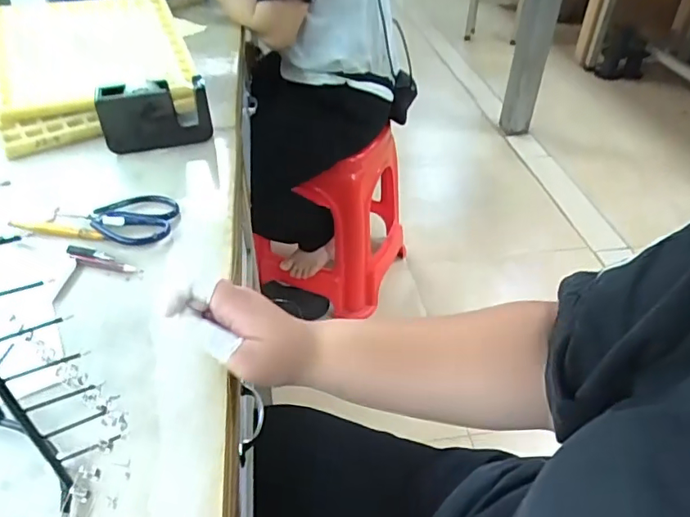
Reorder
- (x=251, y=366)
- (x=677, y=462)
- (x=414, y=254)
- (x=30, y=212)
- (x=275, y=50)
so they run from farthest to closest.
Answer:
(x=414, y=254), (x=275, y=50), (x=30, y=212), (x=251, y=366), (x=677, y=462)

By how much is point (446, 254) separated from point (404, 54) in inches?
24.82

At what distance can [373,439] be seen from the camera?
1.858 ft

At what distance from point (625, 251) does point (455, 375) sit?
1513 mm

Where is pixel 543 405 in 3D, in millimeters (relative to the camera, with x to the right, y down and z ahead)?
(151, 111, 404)

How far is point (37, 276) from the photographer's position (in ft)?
1.64

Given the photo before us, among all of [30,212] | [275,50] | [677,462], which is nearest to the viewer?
[677,462]

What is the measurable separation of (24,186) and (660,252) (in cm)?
65.9

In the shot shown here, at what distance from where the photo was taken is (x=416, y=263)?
172.4cm

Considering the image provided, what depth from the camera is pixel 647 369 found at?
0.890 ft

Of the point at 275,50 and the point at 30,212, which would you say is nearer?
the point at 30,212

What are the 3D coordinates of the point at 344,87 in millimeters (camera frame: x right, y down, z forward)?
(-2, -371, 1154)

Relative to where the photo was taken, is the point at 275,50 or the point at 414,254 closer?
the point at 275,50

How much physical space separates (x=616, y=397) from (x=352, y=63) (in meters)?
0.94

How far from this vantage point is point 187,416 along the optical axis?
37.4 centimetres

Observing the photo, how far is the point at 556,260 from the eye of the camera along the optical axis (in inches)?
64.50

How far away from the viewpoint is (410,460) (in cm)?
54.9

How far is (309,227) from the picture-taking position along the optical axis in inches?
54.53

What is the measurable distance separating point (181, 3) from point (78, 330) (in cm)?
94.7

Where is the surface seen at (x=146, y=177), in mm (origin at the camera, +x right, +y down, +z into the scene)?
(-240, -97, 644)

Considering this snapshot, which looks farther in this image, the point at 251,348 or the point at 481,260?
the point at 481,260

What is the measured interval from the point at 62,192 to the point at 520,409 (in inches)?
22.11

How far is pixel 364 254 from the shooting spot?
1.46m
